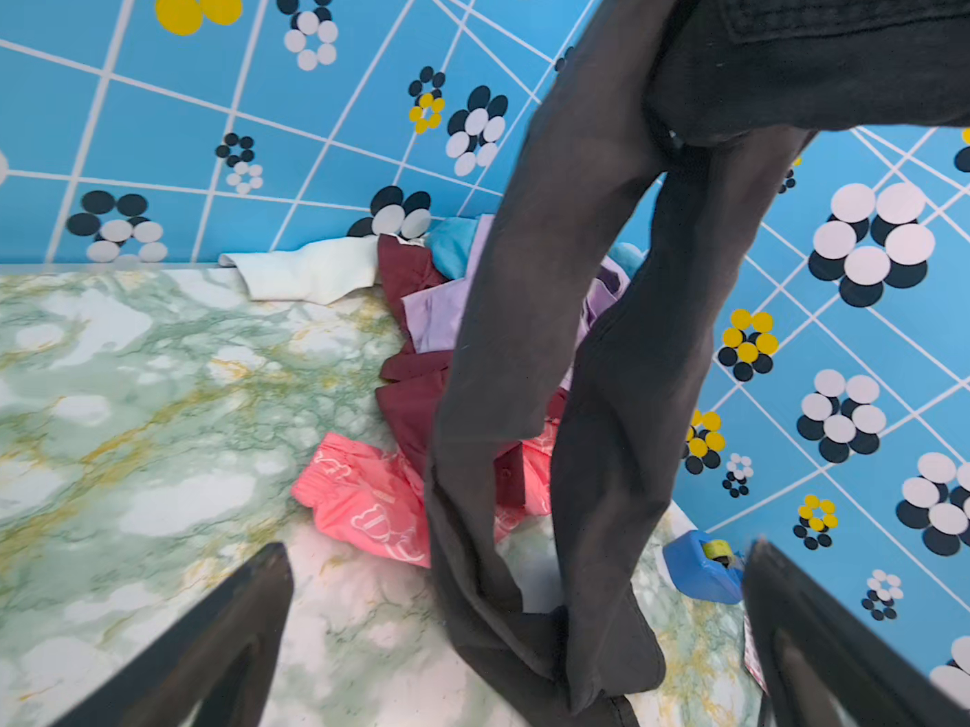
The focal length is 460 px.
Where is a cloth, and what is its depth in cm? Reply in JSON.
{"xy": [314, 273], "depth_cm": 58.3}
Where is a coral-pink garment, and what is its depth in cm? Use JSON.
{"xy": [359, 486], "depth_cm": 39.3}
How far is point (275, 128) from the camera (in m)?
0.502
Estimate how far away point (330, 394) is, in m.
0.487
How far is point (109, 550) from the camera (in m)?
0.299
